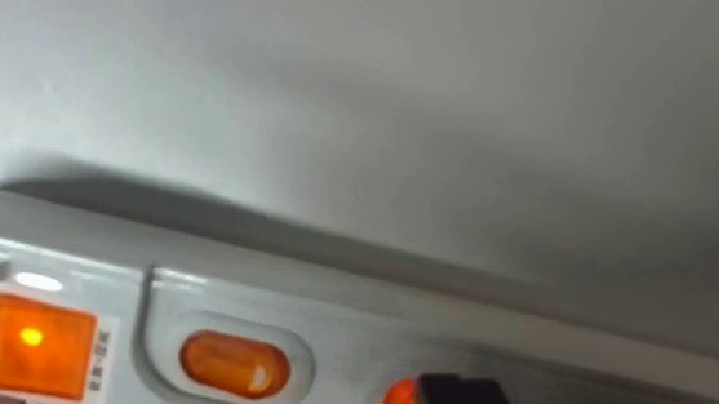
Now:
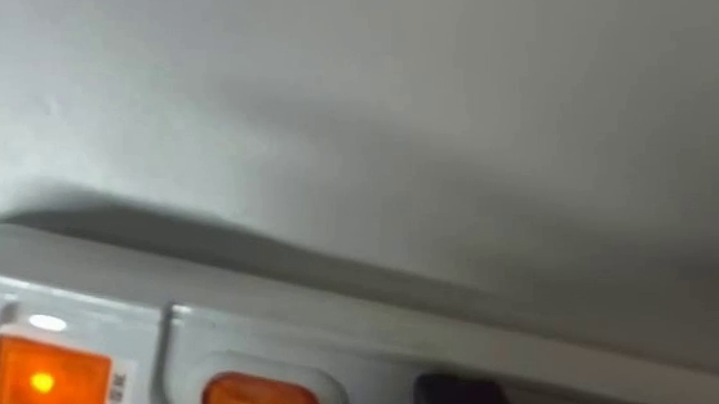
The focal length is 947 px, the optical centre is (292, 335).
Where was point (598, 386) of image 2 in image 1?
[546, 351]
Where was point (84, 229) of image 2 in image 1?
[74, 197]
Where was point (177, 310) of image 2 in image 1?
[159, 273]
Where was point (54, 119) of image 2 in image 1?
[48, 93]
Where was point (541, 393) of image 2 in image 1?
[493, 355]
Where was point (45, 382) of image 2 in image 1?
[35, 337]
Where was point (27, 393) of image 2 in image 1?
[18, 346]
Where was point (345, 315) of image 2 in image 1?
[315, 281]
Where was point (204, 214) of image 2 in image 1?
[187, 186]
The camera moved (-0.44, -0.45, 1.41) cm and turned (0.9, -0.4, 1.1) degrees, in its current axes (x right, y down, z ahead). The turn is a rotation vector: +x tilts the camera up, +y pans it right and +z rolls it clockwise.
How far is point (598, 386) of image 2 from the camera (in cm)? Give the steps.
Same point in image 1: (546, 351)
Lens distortion: small
With the camera's turn undone = (546, 351) rotated by (-0.9, 0.4, -1.1) degrees = (554, 361)
Disparity in x = 554 - 598 = -44 px
Pixels from centre = 554 - 292 = 262 px
Depth = (focal length × move right - pixels from centre × move ahead) / disparity = (947 × (-0.44) - 262 × 1.41) / (-44) = (-416.68 - 369.42) / (-44) = -786.1 / (-44) = 17.9 cm
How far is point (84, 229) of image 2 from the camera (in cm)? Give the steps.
Same point in image 1: (74, 197)
Lens distortion: small
With the camera's turn undone = (74, 197) rotated by (-0.9, 0.4, -1.1) degrees = (79, 216)
Disparity in y = 216 - 229 = -13 px
Pixels from centre = 216 - 335 = -119 px
Depth = (focal length × move down - pixels from centre × move ahead) / disparity = (947 × (-0.45) - (-119) × 1.41) / (-13) = (-426.15 - (-167.79)) / (-13) = -258.36 / (-13) = 19.9 cm
